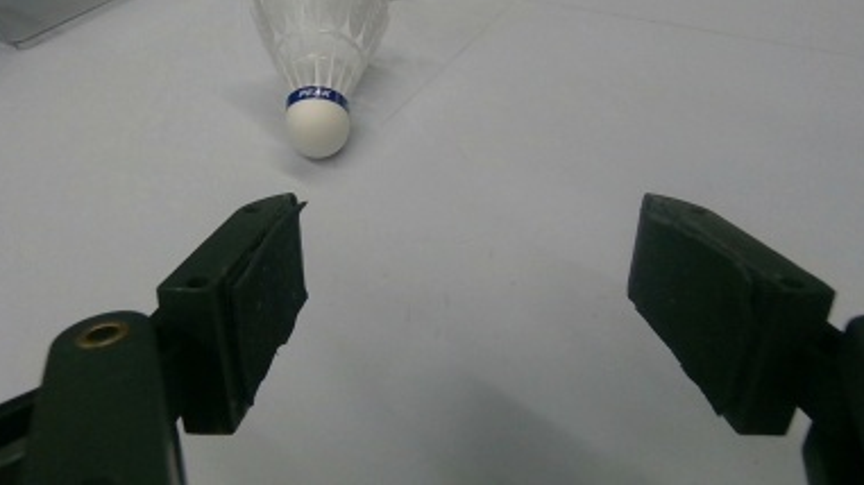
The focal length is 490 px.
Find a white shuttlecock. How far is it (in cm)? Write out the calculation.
Pixel: (320, 7)
Edges: (275, 63), (384, 31)
Size in the image = sqrt((384 - 275)^2 + (63 - 31)^2) = 114 px
Real size ≈ 6.3 cm
Distance from the camera = focal length * real size / size in the image = 490 * 6.3 / 114 = 27.1 cm
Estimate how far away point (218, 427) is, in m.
0.073
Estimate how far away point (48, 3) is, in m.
0.392
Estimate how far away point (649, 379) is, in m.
0.158
